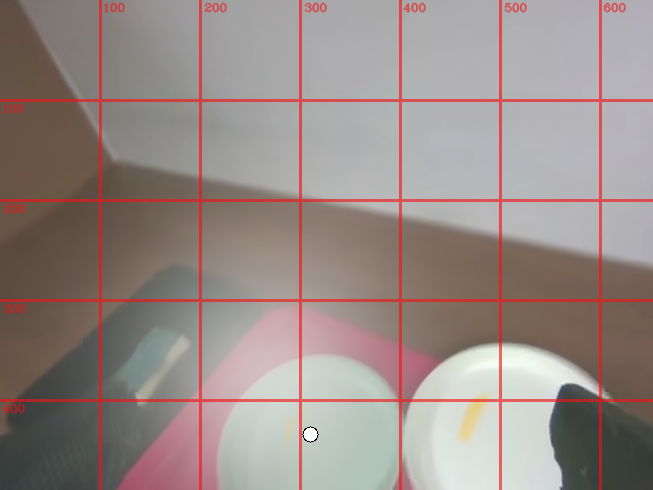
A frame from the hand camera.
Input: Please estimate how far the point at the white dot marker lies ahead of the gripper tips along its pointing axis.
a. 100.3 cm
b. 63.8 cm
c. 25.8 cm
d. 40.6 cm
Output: c
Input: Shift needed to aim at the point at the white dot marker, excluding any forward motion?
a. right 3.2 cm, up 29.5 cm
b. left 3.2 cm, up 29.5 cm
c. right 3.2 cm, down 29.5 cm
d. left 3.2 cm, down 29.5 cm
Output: d
